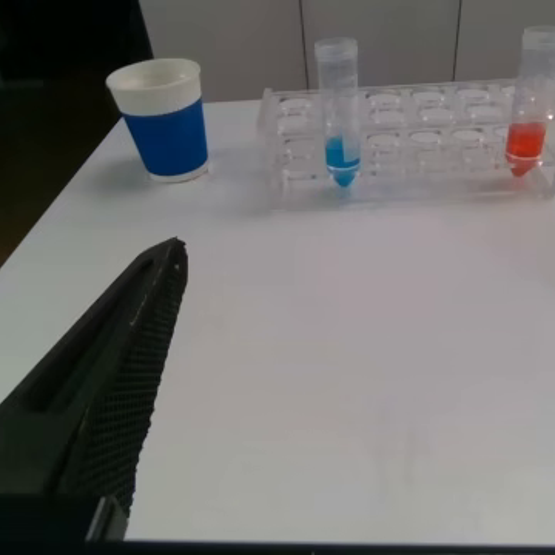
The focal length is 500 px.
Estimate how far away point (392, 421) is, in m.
0.261
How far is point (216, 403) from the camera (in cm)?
27.6
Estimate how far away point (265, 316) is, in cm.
32.5
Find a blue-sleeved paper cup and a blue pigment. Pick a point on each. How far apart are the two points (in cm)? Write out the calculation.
Blue-sleeved paper cup: at (173, 147), depth ≈ 43.6 cm
Blue pigment: at (341, 167), depth ≈ 39.7 cm
Offset in the image plane ≈ 14.9 cm
Depth offset = 43.6 - 39.7 = 3.9 cm
Total distance = sqrt(offset in the image plane^2 + depth offset^2) = sqrt(14.9^2 + 3.9^2) = 15.4 cm
